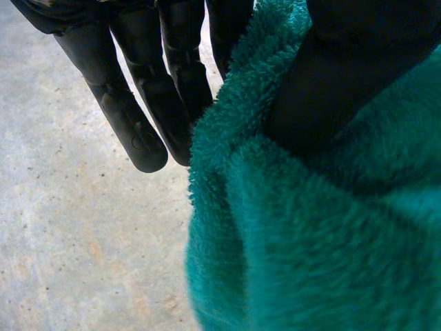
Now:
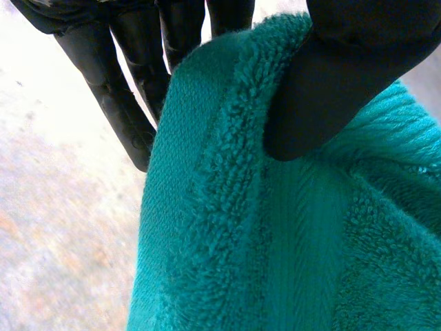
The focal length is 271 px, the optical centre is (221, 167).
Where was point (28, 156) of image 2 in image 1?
[126, 184]
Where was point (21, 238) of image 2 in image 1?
[102, 266]
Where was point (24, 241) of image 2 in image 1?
[103, 270]
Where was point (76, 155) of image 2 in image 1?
[168, 189]
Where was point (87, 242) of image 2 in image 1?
[161, 285]
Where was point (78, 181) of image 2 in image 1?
[165, 215]
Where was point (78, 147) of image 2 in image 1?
[171, 180]
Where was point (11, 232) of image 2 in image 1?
[95, 257]
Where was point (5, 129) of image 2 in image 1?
[113, 157]
